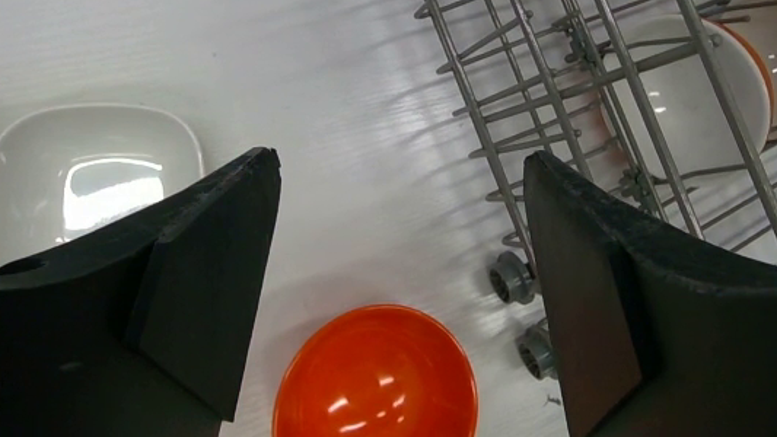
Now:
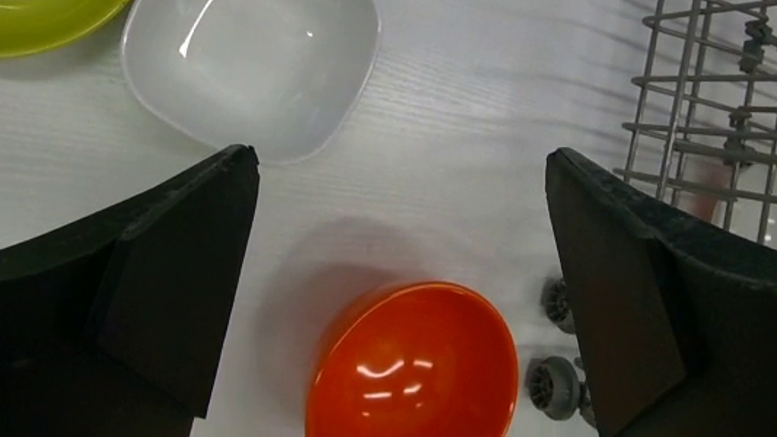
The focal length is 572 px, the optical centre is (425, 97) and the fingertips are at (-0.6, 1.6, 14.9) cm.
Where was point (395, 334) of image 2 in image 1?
[350, 361]
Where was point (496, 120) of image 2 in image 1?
[359, 162]
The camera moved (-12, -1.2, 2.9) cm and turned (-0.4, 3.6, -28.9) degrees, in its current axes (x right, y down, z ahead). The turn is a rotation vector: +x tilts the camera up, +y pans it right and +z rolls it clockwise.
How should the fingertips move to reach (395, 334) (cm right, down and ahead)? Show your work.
Match in image 1: (350, 361)
Lens distortion: small
With the camera's turn undone = (350, 361) rotated by (0.4, -3.6, 28.9) degrees = (195, 282)
Disparity in x = 195 - 395 = -200 px
Pixels from centre = 195 - 425 = -230 px
Depth = (focal length × move right - pixels from centre × move ahead) / disparity = (572 × (-12) - (-230) × 2.9) / (-200) = (-6864 - (-667)) / (-200) = -6197 / (-200) = 31.0 cm
Right of the camera = (x - centre x) × depth / focal length = (395 - 425) × 31.0 / 572 = -1.6 cm
Down from the camera = (y - centre y) × depth / focal length = (334 - 97) × 31.0 / 572 = 12.8 cm
From the fingertips = (right, down, depth) - fingertips = (-1.6, 12.8, 31.0) - (-0.6, 1.6, 14.9) = (-1.0, 11.2, 16.1) cm
Between the fingers? no
